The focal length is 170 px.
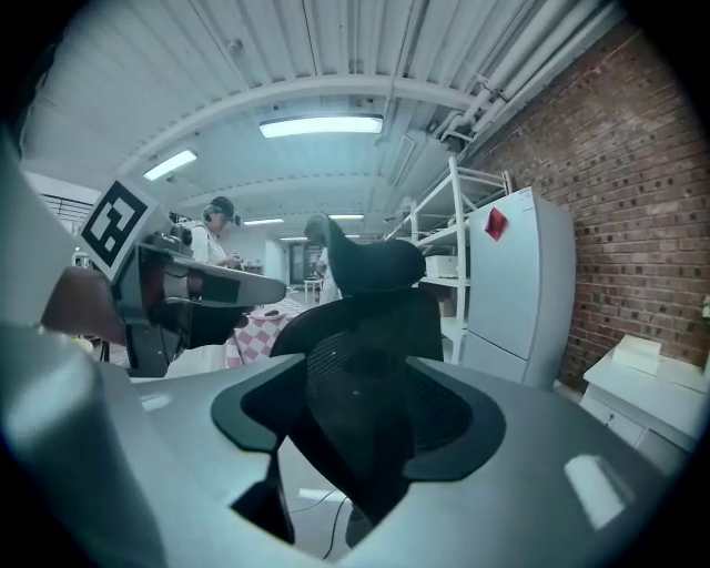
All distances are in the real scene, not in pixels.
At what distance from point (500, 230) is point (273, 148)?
299.9 cm

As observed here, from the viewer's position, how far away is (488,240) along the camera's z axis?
0.86 m

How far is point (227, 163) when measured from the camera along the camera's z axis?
7.312 ft

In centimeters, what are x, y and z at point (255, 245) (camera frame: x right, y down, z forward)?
(-310.6, -93.5, 488.7)

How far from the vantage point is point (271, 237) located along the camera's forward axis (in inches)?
195.30

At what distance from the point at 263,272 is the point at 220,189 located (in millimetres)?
2698

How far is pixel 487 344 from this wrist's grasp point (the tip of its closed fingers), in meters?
1.20

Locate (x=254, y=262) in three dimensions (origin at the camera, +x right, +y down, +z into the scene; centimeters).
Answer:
(-314.6, -40.4, 491.6)

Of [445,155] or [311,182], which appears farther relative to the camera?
[311,182]

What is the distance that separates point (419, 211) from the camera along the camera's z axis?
77.52 inches

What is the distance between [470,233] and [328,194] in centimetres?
350.9

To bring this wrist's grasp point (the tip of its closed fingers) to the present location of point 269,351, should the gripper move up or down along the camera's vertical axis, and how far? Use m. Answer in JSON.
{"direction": "down", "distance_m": 0.456}

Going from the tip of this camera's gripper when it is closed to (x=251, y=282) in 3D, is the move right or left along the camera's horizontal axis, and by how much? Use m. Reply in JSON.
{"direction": "left", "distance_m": 0.082}

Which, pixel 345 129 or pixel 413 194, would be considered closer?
pixel 345 129

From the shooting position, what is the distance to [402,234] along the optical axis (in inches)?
134.38

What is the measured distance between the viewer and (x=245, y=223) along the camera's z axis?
4710 millimetres

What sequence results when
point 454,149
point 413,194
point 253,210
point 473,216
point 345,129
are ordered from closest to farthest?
point 473,216 < point 345,129 < point 454,149 < point 413,194 < point 253,210

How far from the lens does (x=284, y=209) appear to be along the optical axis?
4.55 meters

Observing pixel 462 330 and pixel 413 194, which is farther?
pixel 413 194

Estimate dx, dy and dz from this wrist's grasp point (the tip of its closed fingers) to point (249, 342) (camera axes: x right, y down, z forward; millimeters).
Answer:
(-655, 375, 822)

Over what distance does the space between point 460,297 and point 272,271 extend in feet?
16.90

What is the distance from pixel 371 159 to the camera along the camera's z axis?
2.51 metres

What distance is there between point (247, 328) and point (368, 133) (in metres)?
2.63

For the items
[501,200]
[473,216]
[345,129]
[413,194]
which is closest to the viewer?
[501,200]

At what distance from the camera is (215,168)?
7.412 feet

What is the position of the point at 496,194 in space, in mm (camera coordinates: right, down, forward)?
(1380, -774, 1234)

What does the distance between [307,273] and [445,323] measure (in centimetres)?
422.3
